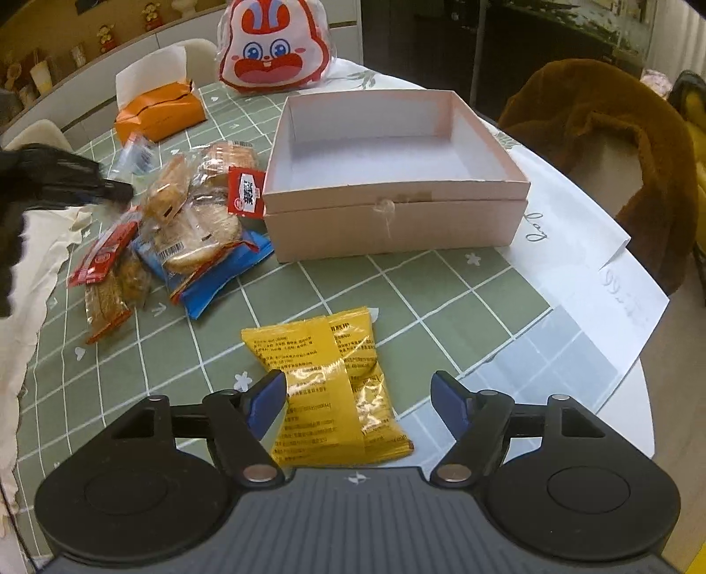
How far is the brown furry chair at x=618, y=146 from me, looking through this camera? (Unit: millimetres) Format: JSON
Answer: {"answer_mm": 420}
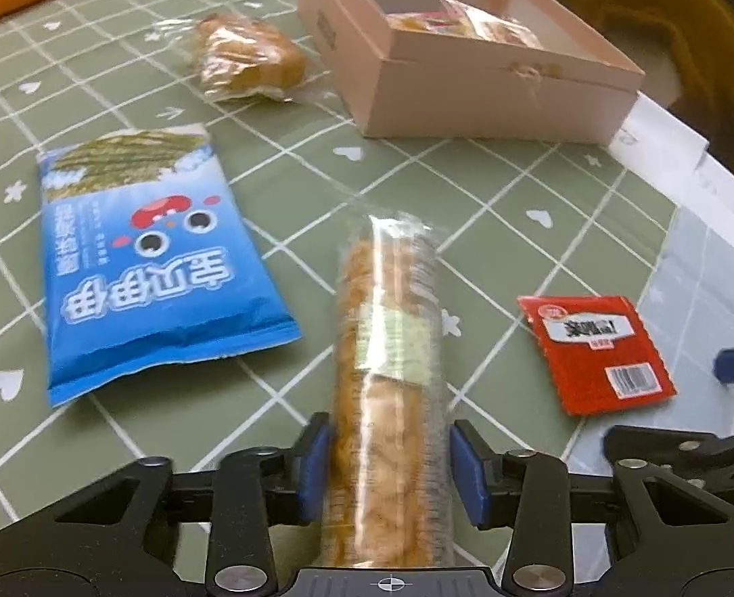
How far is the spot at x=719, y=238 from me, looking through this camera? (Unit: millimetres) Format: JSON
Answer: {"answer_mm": 316}
